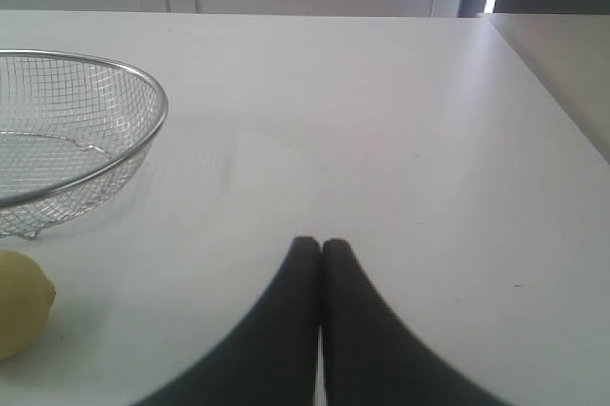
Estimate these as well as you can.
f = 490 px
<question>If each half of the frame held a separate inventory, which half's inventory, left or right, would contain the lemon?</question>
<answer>left</answer>
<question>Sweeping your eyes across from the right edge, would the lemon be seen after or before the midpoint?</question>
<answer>after</answer>
